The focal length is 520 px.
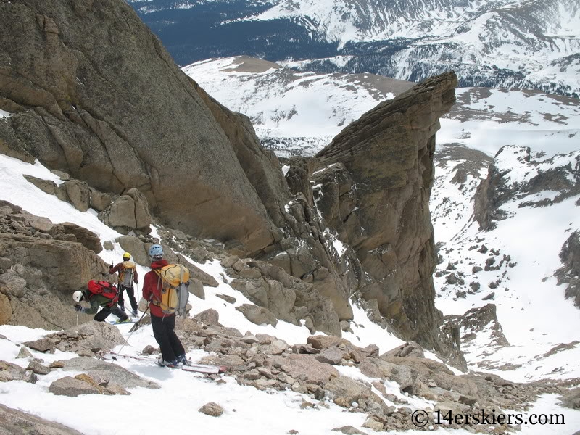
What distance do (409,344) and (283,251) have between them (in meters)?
8.22

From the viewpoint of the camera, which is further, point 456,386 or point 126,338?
point 456,386

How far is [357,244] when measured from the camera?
37219 mm

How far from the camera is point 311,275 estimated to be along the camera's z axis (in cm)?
2648

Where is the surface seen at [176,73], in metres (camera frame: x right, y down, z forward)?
(-4.78, -6.06, 21.92)

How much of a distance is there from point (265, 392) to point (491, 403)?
22.7ft

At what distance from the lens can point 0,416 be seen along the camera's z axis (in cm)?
556

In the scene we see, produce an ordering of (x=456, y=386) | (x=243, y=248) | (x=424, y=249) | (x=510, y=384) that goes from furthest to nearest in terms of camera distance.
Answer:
(x=424, y=249)
(x=243, y=248)
(x=510, y=384)
(x=456, y=386)

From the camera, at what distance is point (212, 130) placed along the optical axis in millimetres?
22562

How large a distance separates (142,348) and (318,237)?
1942 centimetres

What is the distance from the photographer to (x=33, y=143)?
15.9 metres

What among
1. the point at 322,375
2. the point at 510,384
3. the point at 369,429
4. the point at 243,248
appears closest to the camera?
the point at 369,429

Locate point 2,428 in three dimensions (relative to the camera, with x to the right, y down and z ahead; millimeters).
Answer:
(-2895, 2128, 5242)

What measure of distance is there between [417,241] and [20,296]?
34480mm

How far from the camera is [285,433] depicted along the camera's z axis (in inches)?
294

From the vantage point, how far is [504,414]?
11.8 meters

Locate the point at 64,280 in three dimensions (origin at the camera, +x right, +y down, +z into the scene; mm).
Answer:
(-4996, 1403, 11516)

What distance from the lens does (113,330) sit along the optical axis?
35.1 ft

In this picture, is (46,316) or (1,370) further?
(46,316)

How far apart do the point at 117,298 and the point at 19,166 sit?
5753mm

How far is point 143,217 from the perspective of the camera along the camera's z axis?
1759 cm

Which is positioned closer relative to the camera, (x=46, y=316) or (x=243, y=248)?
(x=46, y=316)

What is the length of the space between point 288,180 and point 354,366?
816 inches
